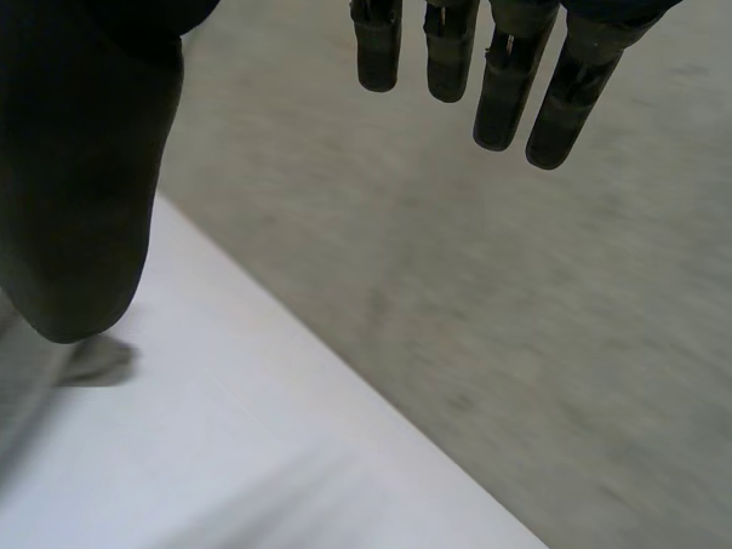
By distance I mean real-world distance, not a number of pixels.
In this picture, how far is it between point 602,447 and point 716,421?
0.409 feet

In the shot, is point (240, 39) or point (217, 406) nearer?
point (217, 406)

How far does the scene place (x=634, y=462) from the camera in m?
0.580

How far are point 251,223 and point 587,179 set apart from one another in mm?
518

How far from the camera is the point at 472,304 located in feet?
2.165

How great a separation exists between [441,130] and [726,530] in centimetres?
58.7

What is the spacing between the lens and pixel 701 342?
0.553 m

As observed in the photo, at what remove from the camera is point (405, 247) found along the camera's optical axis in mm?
699

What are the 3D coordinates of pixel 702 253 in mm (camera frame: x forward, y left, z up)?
(553, -387, 24)

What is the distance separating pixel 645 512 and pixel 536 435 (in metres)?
0.143

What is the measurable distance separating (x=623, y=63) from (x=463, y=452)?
54.2 cm

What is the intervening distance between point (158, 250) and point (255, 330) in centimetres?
18.4

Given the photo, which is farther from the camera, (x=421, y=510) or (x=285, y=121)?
(x=285, y=121)

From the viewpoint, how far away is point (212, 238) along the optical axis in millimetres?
838

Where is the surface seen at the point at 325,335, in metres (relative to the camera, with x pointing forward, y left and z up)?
(0.752, 0.064, -0.095)

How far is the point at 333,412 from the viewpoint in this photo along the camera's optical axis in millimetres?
602

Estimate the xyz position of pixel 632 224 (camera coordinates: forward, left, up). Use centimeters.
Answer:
(58.1, -32.2, 6.0)

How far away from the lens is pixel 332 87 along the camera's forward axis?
74.9 cm

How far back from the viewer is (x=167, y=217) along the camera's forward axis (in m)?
0.789

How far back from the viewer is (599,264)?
59.6 centimetres

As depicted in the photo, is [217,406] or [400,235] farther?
[400,235]
